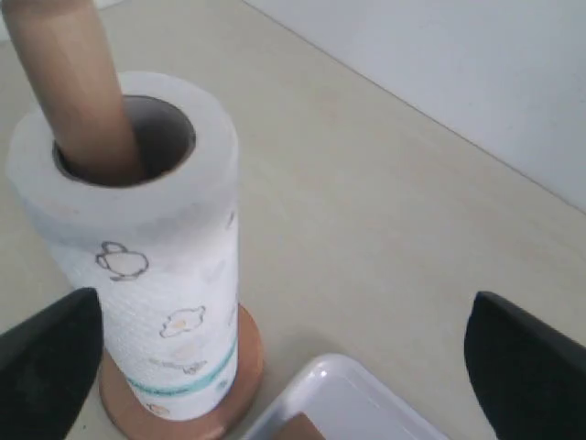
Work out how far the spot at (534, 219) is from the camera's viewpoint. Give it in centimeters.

51.2 cm

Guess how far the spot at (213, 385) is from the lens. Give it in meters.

0.286 m

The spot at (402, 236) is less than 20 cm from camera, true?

no

